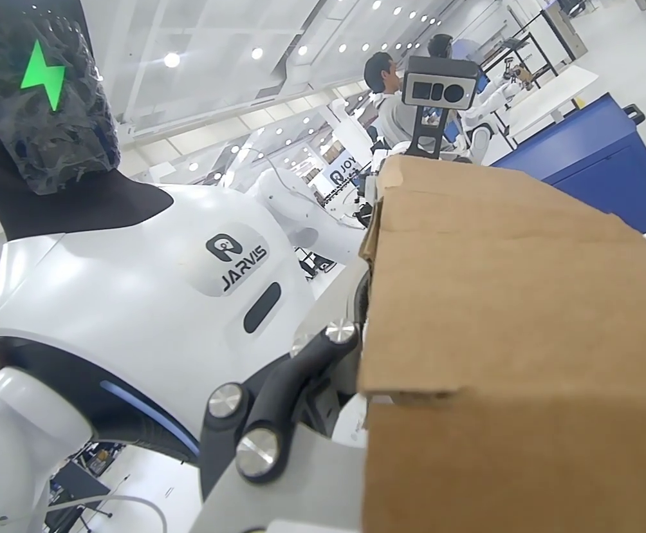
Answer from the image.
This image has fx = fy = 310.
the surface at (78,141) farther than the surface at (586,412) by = 27.1 centimetres
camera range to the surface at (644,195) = 71.3 centimetres
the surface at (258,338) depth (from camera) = 35.1 centimetres
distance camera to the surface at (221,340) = 30.8 centimetres
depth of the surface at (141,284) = 29.2 centimetres
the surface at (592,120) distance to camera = 86.0 centimetres
